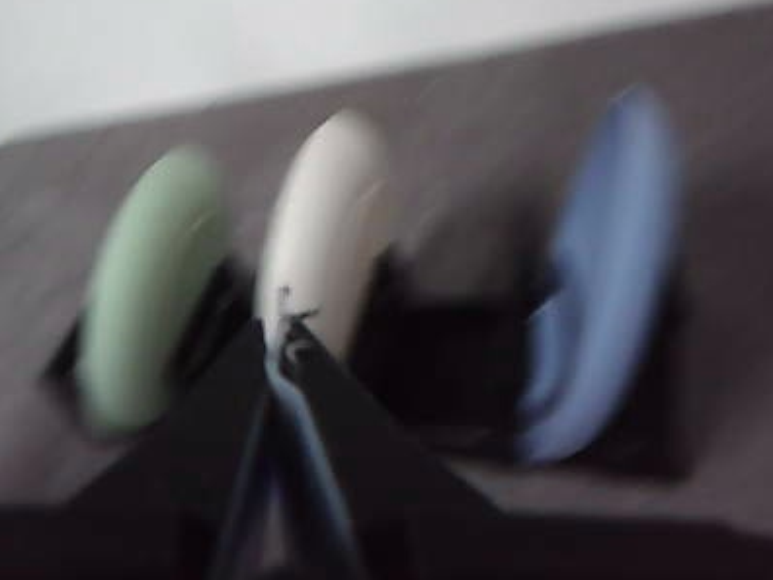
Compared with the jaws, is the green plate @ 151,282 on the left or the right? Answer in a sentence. The side of the gripper that the green plate @ 151,282 is on is the left.
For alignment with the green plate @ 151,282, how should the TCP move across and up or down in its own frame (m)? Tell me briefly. You'd move 0.077 metres to the left and 0.184 metres down.
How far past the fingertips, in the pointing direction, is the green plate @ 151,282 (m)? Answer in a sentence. Along where the gripper points, the separation between its tips and the green plate @ 151,282 is 0.361 metres.
